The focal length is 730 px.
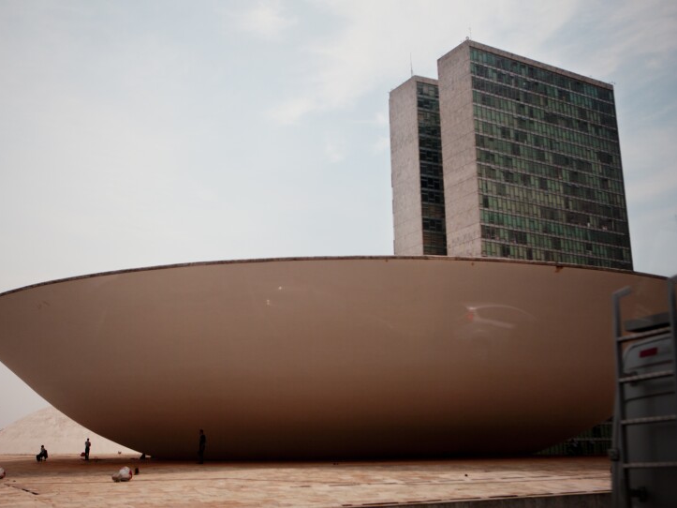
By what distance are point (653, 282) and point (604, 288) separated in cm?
987

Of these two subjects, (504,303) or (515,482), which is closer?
(515,482)

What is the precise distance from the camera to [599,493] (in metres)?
8.71

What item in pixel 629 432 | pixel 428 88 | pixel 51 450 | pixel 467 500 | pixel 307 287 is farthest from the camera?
pixel 428 88

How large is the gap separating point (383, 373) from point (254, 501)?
23.2 feet

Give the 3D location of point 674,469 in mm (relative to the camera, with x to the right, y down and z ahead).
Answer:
(1863, 1192, 4092)

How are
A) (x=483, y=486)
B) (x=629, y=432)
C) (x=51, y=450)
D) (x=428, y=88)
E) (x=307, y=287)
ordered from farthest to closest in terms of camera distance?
(x=428, y=88)
(x=51, y=450)
(x=307, y=287)
(x=483, y=486)
(x=629, y=432)

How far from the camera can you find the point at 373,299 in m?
14.2

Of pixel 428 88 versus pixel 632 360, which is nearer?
pixel 632 360

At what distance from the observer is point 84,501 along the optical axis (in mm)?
7819

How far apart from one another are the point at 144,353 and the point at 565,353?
8745mm

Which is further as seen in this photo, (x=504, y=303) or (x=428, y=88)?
(x=428, y=88)

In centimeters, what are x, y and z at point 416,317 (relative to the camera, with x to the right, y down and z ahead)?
(151, 123, 1424)

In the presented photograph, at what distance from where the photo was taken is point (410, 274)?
1415cm

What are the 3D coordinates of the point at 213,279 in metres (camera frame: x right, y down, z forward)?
(-2.50, 0.51, 14.41)

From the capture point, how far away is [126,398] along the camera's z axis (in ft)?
52.1

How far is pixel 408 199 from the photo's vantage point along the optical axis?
72006 mm

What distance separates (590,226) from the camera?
71.6 m

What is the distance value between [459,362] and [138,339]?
21.7ft

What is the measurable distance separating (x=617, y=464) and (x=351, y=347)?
32.8 feet

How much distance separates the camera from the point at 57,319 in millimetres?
15773

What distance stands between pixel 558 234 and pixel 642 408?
222 ft

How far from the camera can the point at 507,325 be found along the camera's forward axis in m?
14.5
